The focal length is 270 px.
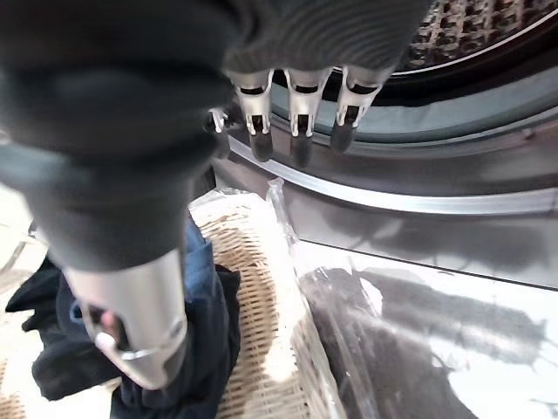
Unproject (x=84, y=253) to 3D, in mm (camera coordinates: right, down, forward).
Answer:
(-41, 7, 63)

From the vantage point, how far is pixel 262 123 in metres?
0.154

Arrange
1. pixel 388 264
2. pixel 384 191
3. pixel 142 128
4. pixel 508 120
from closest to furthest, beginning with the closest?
pixel 142 128
pixel 508 120
pixel 384 191
pixel 388 264

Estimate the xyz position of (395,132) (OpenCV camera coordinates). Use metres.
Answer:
(0.122, -0.085, 0.261)

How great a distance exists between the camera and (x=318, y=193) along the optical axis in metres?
0.369

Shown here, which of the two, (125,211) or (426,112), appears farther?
(426,112)

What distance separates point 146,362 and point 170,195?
54 mm

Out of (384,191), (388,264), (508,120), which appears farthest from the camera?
(388,264)

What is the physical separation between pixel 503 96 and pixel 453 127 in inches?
1.48

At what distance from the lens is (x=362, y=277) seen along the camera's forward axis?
0.487 m

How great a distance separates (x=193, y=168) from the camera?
63 millimetres

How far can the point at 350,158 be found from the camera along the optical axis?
1.010ft

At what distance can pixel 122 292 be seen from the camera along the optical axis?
0.070 metres

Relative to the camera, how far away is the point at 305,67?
0.077 metres

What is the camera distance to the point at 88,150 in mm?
50

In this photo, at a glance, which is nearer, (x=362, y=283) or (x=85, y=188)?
(x=85, y=188)

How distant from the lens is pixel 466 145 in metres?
0.236

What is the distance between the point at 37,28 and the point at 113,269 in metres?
0.047

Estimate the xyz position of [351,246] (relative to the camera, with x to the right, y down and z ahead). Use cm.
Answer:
(14.8, 4.1, 47.5)

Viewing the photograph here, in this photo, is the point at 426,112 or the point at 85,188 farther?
the point at 426,112

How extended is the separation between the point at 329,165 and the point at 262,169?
8.8 centimetres

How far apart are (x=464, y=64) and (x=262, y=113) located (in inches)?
8.45

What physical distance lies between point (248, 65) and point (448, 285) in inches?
18.47
